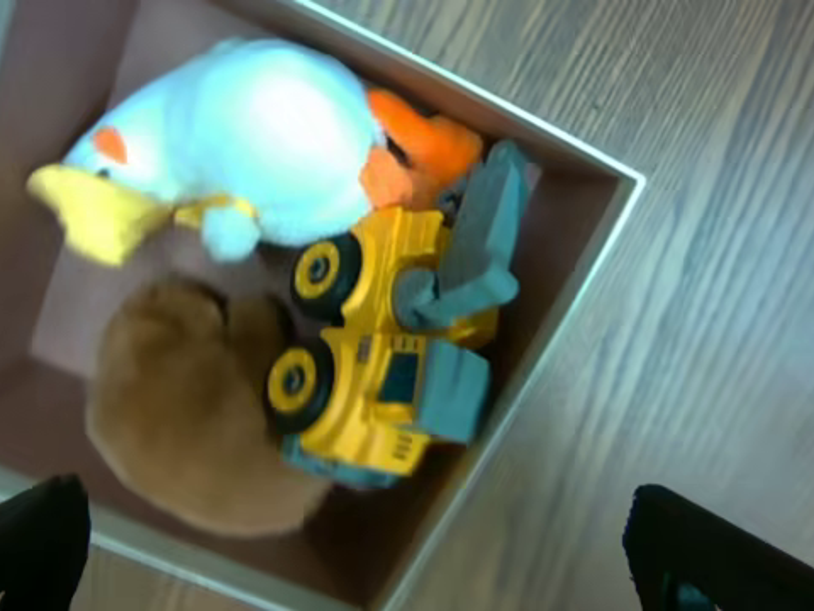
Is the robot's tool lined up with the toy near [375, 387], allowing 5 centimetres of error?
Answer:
Yes
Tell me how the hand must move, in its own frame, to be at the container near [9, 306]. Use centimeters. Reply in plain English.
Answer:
Measured from the fingertips in the end effector's frame, the container near [9, 306] lies 14.6 centimetres to the left, 2.8 centimetres down and 13.4 centimetres forward.
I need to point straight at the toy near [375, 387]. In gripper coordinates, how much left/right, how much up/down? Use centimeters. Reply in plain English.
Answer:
The sideways and vertical offset from the gripper's axis to the toy near [375, 387] is 0.6 centimetres to the right and 3.5 centimetres down.
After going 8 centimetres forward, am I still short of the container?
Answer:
Yes
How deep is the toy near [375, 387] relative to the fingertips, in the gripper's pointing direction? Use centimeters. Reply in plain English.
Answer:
Measured along the approach axis, the fingertips are short of the toy near [375, 387] by 8.6 centimetres.
